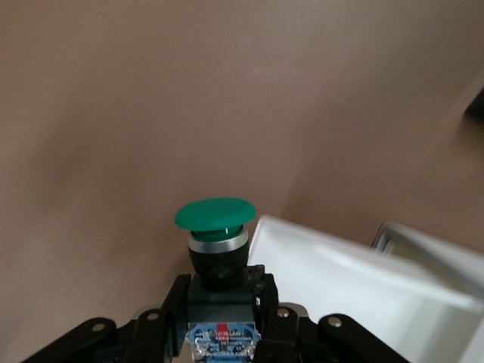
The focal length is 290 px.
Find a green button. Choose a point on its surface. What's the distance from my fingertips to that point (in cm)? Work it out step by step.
Where the fingertips would meet: at (224, 289), depth: about 16.4 cm
Green button: at (214, 215), depth: about 13.4 cm
Ahead = object depth - fingertip depth = 13.4 - 16.4 = -3.0 cm
Right of the fingertips: about -0.3 cm
Down from the fingertips: about -4.5 cm
Straight-line distance = sqrt(ahead^2 + right^2 + down^2) = sqrt((-3.0)^2 + (-0.3)^2 + (-4.5)^2) = 5.4 cm
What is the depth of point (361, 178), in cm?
31.3
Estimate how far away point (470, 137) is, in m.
0.299
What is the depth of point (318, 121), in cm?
30.4
